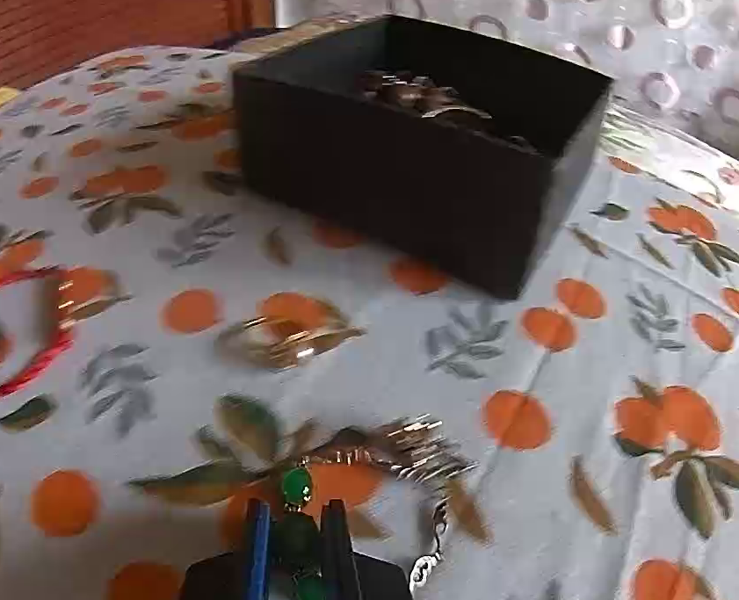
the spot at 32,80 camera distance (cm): 77
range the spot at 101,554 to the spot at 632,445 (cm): 15
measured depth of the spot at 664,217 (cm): 25
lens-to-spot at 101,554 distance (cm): 11
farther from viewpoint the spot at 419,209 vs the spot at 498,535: spot at 419,209
